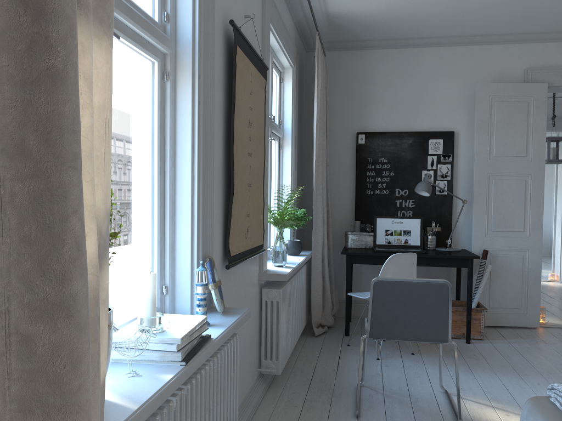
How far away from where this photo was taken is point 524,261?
15.3 ft

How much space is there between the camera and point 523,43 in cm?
468

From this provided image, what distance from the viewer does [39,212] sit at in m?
0.60

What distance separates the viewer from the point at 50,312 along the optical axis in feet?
1.99

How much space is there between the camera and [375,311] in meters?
2.69

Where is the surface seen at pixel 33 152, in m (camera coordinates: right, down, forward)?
(-0.30, -0.08, 0.60)

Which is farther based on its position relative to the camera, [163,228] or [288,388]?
[288,388]

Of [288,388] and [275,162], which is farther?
[275,162]

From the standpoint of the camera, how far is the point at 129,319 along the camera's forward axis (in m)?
1.63

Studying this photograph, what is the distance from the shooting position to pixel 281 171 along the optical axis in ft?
13.8

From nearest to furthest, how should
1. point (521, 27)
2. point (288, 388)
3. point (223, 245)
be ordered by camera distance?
point (223, 245), point (288, 388), point (521, 27)

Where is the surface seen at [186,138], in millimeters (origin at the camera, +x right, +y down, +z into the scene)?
(-361, -307, 1857)

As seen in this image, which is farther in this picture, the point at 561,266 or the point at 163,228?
the point at 561,266

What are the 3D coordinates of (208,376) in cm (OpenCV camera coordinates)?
(-24, 53, 164)

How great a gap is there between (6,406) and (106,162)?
16.3 inches

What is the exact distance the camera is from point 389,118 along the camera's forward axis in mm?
4928

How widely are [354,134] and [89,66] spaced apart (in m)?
4.47

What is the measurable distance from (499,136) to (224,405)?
12.8 feet

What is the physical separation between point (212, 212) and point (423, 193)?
9.69ft

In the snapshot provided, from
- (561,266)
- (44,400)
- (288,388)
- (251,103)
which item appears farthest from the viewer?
(561,266)

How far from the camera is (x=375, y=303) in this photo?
2.68m

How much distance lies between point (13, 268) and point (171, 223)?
1272 millimetres

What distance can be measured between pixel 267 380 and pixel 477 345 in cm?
199
